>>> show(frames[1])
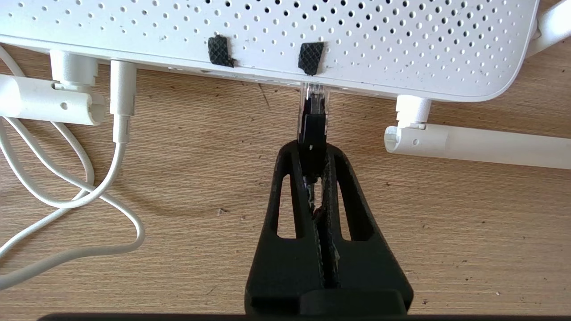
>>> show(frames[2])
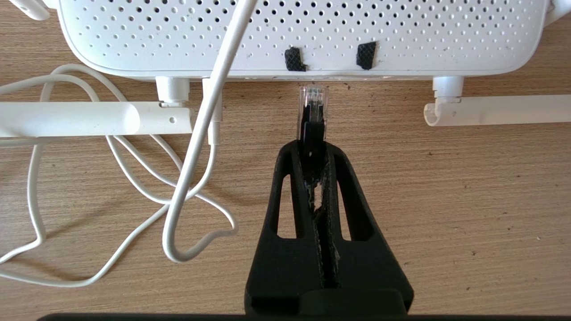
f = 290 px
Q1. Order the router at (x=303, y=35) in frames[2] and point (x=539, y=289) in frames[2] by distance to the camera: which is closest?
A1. router at (x=303, y=35) in frames[2]

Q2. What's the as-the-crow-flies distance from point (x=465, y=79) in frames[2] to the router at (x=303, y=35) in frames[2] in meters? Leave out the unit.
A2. 0.113

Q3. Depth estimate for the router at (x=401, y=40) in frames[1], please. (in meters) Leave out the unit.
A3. 0.104

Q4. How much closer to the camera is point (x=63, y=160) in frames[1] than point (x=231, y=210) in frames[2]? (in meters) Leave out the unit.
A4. 0.038

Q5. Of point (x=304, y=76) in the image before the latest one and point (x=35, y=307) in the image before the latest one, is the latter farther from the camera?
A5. Yep

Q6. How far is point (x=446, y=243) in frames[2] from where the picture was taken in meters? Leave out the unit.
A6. 0.191

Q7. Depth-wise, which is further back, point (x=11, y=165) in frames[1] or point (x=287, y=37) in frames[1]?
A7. point (x=11, y=165) in frames[1]

